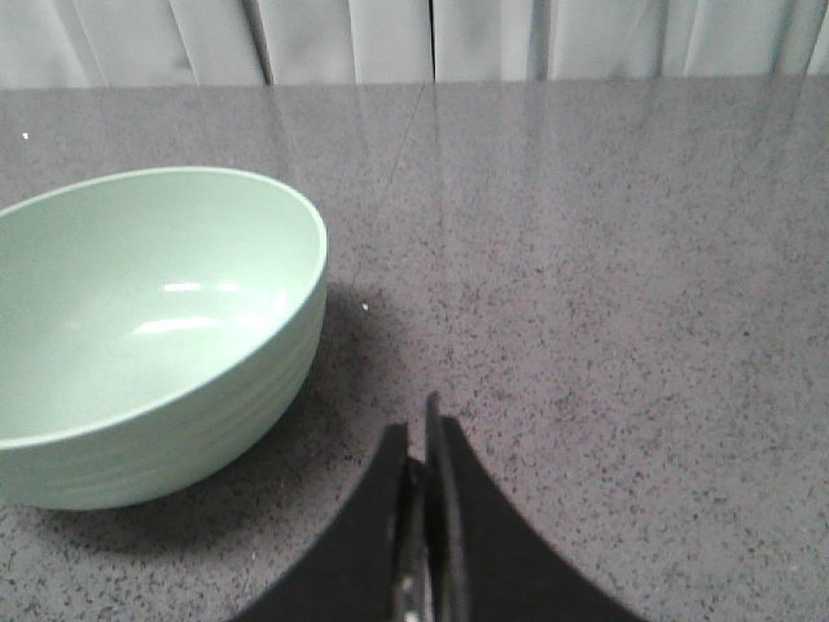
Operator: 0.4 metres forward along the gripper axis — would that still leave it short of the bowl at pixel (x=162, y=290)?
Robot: No.
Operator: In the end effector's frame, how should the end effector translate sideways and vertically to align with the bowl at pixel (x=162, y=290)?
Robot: 153 millimetres left; 60 millimetres down.
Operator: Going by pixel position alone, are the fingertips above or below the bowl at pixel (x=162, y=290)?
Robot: Below.
